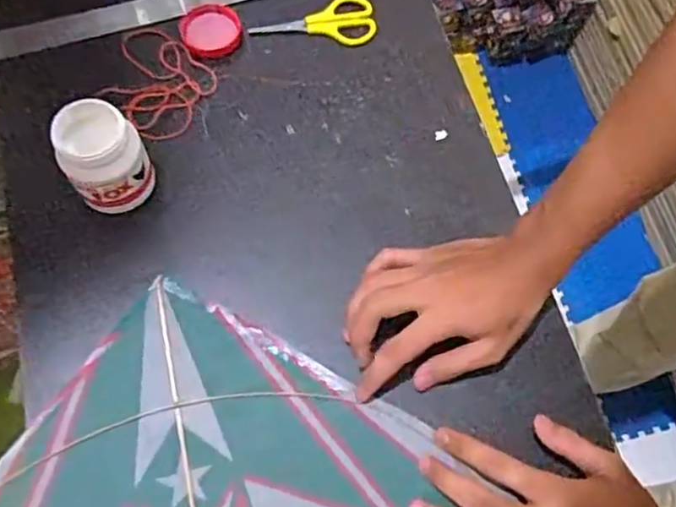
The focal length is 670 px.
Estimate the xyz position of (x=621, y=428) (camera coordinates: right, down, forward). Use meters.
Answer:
(0.508, 0.314, 1.182)

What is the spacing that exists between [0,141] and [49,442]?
1.057ft

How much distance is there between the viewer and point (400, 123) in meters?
0.572

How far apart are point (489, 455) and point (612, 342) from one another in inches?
24.40

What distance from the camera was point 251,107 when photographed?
1.887 ft

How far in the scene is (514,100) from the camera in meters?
1.407

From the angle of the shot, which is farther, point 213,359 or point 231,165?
point 231,165

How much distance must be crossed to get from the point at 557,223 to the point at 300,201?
21.2cm

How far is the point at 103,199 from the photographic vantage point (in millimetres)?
507

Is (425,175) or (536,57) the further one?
(536,57)

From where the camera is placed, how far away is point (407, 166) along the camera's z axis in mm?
564

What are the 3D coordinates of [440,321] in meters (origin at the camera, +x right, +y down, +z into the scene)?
(0.072, 0.047, 0.463)

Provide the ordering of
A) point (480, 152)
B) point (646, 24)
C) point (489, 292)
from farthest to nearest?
point (646, 24) → point (480, 152) → point (489, 292)

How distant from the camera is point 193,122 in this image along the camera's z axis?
1.871ft

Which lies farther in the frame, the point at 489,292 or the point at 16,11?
the point at 16,11

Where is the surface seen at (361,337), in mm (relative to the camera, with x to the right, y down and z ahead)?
(17, 60, 477)

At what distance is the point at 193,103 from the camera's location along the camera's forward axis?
573mm

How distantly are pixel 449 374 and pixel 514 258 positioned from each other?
9.6cm

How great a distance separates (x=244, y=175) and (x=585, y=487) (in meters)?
0.350

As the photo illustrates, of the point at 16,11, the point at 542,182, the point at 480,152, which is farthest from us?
the point at 542,182

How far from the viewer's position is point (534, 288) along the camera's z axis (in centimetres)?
46.7

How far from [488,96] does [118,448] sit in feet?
3.807

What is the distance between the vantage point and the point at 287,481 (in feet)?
1.552
